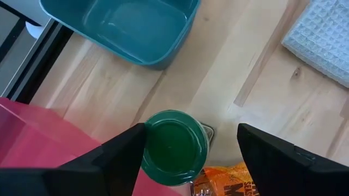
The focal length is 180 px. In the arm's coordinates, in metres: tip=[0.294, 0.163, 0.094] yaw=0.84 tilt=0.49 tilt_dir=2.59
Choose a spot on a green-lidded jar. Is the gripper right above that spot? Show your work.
Green-lidded jar: pixel (173, 143)
Where the gripper would land: (192, 130)
Gap right in the picture ≈ -0.011 m
Gap up in the picture ≈ -0.007 m
Picture right, in the arm's axes = (cos(yaw), sin(yaw)) = (cos(0.84), sin(0.84)) = (0.667, 0.745)
Picture up, in the arm's axes = (-sin(yaw), cos(yaw)) = (-0.745, 0.667)
Move = gap right × picture right + gap up × picture up = -0.011 × (0.667, 0.745) + (-0.007) × (-0.745, 0.667) = (-0.002, -0.013) m
New position = tip + move = (0.294, 0.163) + (-0.002, -0.013) = (0.292, 0.150) m
Length of the move = √((-0.002)² + (-0.013)²) = 0.013 m
Lined up (within 0.02 m)? 0.013 < 0.02, so yes
